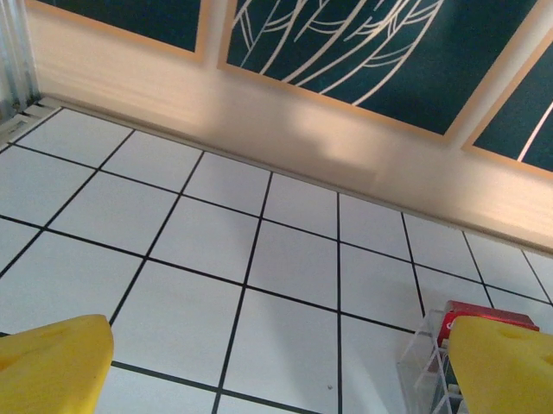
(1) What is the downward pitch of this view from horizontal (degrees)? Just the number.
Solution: 41
